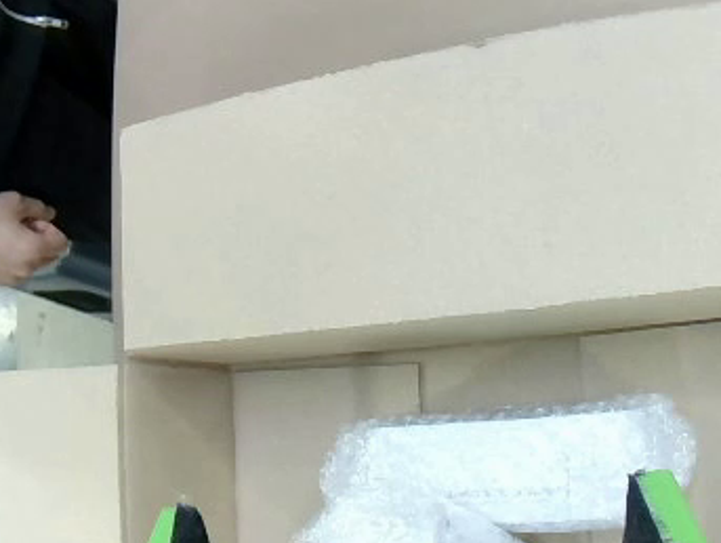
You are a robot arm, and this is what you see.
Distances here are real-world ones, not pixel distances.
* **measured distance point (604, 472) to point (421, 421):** 9.0 cm.
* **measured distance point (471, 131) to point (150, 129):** 17.3 cm.
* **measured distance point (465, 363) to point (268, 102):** 17.6 cm.
